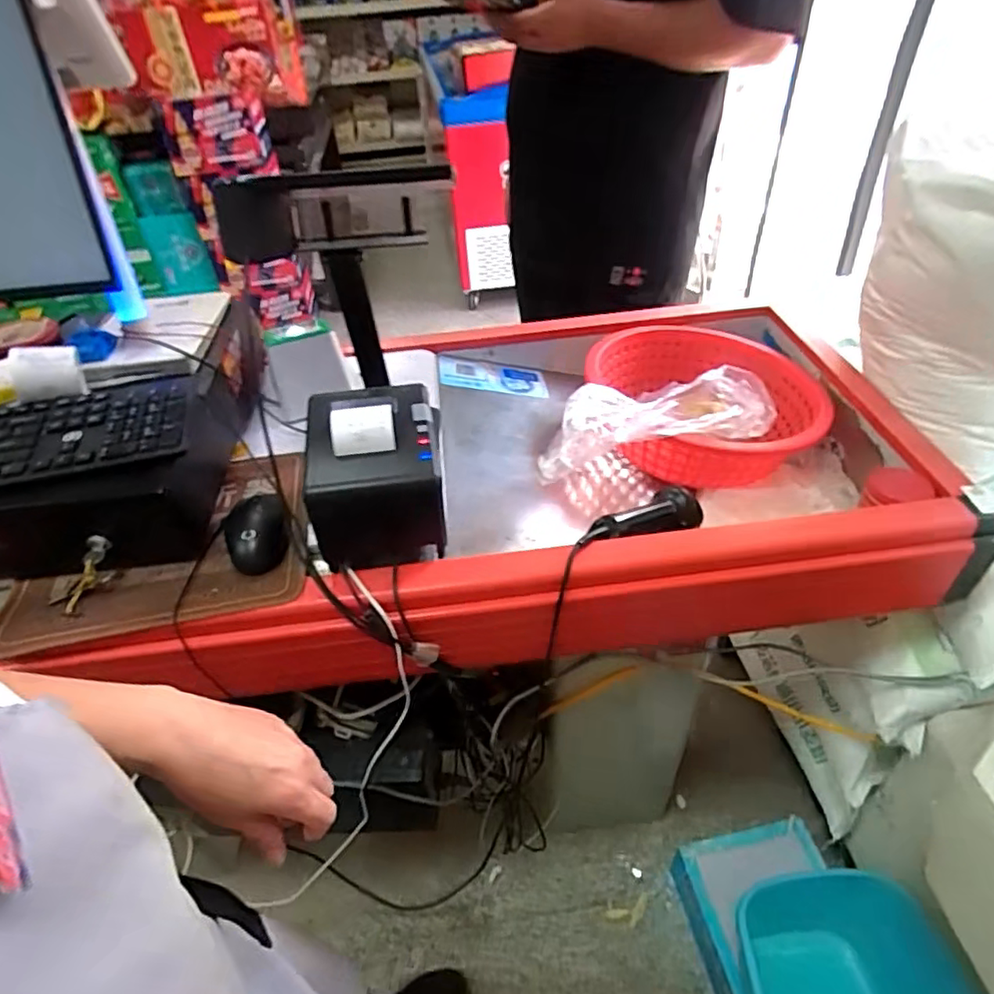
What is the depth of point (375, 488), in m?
0.570
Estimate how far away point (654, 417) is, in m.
0.715
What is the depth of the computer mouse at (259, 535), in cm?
65.5
